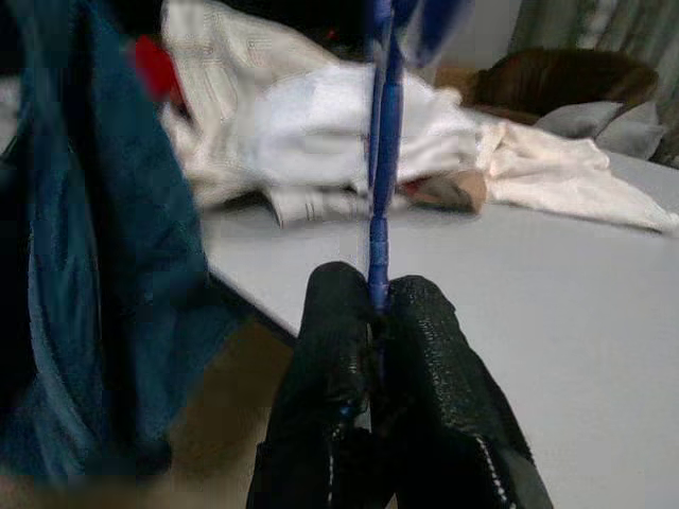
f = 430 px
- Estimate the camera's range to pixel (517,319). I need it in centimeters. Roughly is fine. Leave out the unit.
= 32
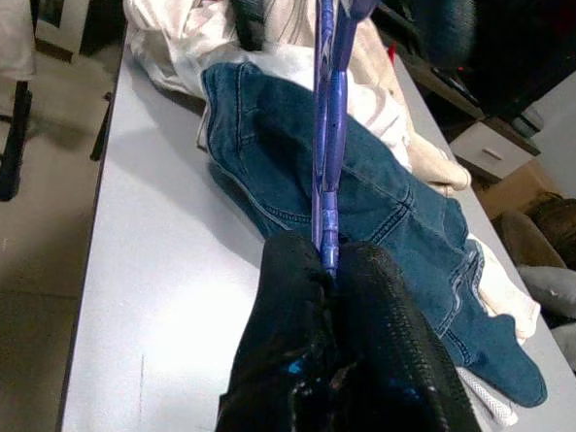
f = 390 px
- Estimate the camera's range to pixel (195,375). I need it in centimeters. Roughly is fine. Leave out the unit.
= 25
